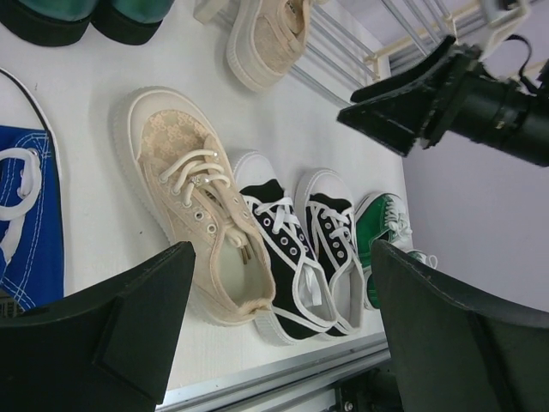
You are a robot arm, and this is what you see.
Counting items across the picture from one side, which side, right or left, should you count from for the black-and-white sneaker at (324, 208) to be counted before the glossy dark green dress shoe at (129, 21)?
(a) left
(b) right
Answer: (b) right
Horizontally speaking, is the glossy dark green dress shoe at (129, 21) between the black-and-white sneaker at (324, 208) and the left edge of the image?
(a) no
(b) yes
Answer: (b) yes
A graduated filter darkens the photo progressively toward its bottom edge. Which of the glossy dark green dress shoe at (129, 21) or the black-and-white sneaker at (324, 208) gets darkened more?
(a) the black-and-white sneaker
(b) the glossy dark green dress shoe
Answer: (a) the black-and-white sneaker
